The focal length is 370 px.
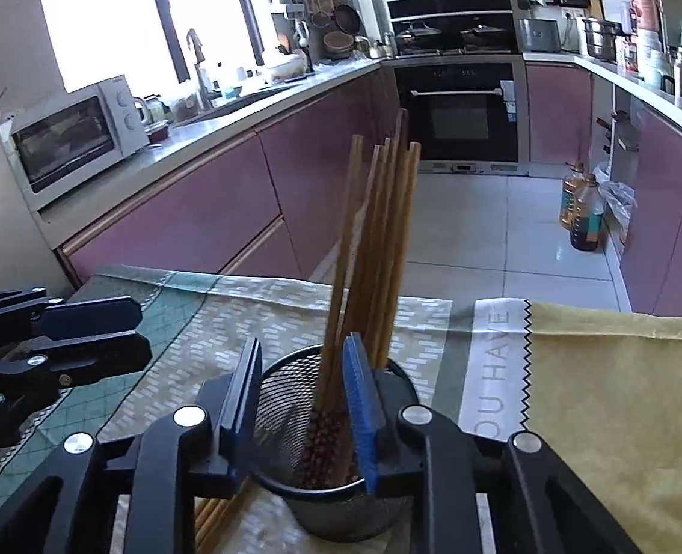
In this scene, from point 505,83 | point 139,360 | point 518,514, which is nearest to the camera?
point 518,514

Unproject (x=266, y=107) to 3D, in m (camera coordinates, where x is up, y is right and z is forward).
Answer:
(0.561, -0.237, 1.110)

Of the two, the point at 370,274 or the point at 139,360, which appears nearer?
the point at 139,360

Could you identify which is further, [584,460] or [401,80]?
[401,80]

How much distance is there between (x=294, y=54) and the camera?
6.121 ft

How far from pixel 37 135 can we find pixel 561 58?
7.802 feet

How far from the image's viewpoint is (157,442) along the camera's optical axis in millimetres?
65

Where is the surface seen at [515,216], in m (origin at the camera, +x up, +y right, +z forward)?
(0.309, 0.931, 1.790)

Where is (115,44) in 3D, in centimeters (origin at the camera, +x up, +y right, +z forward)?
(100.2, -94.4, 113.0)

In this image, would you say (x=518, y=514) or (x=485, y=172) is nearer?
(x=518, y=514)

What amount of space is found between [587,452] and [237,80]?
1.943 m

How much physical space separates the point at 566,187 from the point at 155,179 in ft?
5.577

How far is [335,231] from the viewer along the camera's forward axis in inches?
66.81

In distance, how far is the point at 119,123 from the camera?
2.636ft

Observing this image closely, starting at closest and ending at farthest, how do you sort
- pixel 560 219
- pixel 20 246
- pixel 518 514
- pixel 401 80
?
pixel 518 514 < pixel 20 246 < pixel 560 219 < pixel 401 80

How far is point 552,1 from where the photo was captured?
1659 millimetres

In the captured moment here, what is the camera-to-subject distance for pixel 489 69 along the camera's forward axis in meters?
1.790

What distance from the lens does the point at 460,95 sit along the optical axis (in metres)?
1.973

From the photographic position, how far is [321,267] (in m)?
1.618

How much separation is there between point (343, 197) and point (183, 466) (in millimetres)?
1733

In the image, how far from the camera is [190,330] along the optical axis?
37.1 centimetres

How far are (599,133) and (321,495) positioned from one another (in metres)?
2.053

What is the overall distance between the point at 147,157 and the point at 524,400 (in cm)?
96.3
